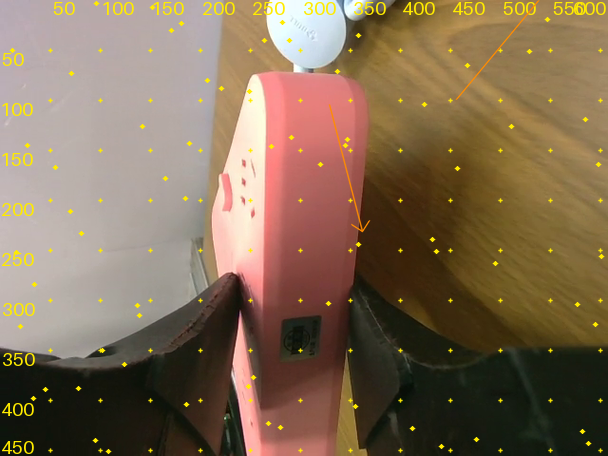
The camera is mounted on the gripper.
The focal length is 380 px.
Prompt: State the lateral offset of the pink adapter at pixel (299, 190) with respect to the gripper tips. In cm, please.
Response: right 0.4

